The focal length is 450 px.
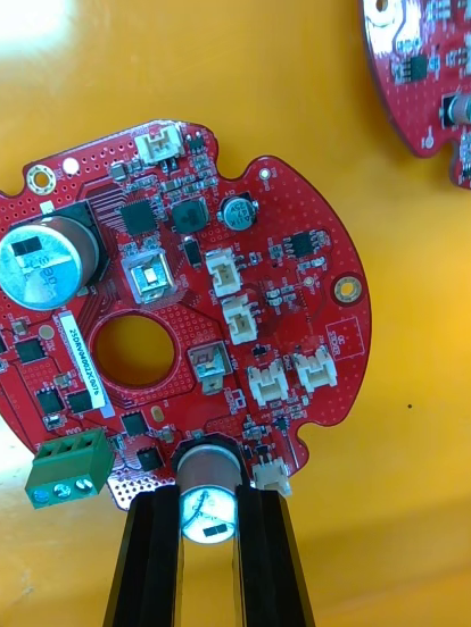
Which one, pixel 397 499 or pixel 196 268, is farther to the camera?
pixel 397 499

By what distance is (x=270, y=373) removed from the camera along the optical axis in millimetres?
114

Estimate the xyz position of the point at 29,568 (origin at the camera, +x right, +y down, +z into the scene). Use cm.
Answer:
(-6.6, 8.1, 14.1)

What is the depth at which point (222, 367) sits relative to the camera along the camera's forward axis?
11.2cm

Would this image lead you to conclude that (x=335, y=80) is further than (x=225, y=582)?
No

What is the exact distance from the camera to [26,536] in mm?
136

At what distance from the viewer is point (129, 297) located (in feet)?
0.338

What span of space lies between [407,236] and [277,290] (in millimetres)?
47

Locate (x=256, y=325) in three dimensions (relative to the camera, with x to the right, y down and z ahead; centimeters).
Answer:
(0.5, 0.3, 11.0)

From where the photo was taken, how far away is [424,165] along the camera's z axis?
12.0 centimetres

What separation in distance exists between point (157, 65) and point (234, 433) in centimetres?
9.1

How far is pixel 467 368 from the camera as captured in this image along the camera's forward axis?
0.506 ft

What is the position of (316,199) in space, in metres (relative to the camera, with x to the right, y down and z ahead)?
(0.018, -0.026, 0.101)

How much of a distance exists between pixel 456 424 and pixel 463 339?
0.114 ft

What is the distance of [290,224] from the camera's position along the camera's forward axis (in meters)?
0.102

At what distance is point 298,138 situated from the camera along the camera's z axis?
10.8 cm

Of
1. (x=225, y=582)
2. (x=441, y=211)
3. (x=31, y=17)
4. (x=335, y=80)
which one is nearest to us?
(x=31, y=17)

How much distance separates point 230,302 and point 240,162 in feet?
0.111

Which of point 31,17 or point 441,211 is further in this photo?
point 441,211

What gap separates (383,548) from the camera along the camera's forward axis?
181 millimetres

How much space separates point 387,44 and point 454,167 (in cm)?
3.5

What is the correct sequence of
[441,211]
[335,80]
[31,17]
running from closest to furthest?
[31,17], [335,80], [441,211]

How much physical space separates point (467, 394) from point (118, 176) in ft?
0.447
